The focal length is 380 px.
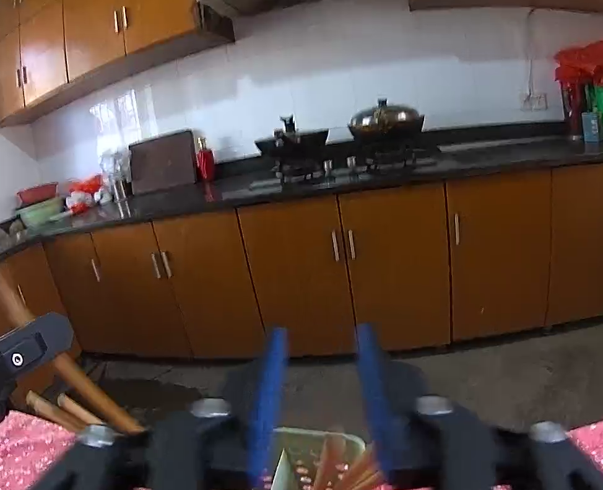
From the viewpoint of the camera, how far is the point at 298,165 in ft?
5.152

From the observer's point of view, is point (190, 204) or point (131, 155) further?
point (131, 155)

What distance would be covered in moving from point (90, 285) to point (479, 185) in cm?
177.9

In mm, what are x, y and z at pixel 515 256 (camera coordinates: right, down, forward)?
(796, 44, 1269)

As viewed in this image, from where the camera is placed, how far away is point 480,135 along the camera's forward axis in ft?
5.428

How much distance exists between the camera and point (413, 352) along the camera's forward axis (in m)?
1.513

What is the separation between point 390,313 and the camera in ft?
4.718

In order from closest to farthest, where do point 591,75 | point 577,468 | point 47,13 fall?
point 577,468 → point 591,75 → point 47,13

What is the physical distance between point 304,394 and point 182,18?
164.8 centimetres

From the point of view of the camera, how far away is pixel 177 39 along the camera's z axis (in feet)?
4.841

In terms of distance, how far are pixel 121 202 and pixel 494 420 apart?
2001mm

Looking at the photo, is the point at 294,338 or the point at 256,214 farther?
the point at 294,338

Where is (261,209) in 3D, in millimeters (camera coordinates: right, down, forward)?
(-146, -129, 1391)

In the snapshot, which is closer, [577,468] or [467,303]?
[577,468]

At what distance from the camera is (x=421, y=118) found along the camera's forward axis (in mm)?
1408

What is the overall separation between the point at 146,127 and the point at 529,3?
7.042 feet

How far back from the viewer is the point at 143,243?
1535mm

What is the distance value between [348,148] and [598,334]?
1398mm

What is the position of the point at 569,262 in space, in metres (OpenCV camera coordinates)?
(1.047, 0.073, 1.230)

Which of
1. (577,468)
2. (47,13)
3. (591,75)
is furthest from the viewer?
(47,13)

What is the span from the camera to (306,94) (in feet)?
5.800

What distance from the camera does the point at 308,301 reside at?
1.481 metres

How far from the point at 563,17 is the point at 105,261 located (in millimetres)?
2586
